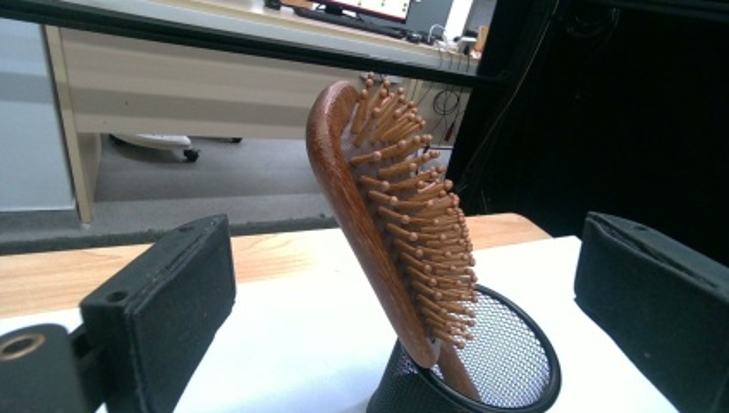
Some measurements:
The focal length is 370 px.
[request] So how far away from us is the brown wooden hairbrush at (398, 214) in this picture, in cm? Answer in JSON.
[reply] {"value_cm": 13.2}
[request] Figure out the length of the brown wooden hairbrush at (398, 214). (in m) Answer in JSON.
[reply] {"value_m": 0.118}
